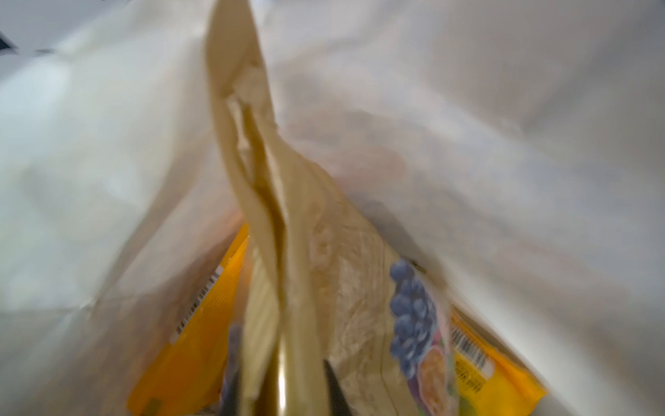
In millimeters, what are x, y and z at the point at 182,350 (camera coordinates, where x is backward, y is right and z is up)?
(-139, -85, -75)

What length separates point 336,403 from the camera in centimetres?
6.7

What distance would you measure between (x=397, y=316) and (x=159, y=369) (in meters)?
0.131

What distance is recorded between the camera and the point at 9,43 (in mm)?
315

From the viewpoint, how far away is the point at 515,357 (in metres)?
0.227

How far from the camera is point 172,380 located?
0.137 meters

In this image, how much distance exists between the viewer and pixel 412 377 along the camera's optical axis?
0.420 ft

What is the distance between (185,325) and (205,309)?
0.014m

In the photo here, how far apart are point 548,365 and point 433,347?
0.123 m

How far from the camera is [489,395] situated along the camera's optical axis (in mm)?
210

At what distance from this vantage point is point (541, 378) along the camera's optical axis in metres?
0.215

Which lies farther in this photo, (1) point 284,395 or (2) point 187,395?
(2) point 187,395

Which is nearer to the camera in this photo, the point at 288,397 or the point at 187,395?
the point at 288,397

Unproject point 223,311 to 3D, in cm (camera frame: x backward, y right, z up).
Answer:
(-14.6, -6.3, -5.6)

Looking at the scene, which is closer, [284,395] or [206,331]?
[284,395]

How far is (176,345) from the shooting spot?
13.8 centimetres

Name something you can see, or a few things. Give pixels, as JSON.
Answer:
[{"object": "tan packet", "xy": [305, 234]}]
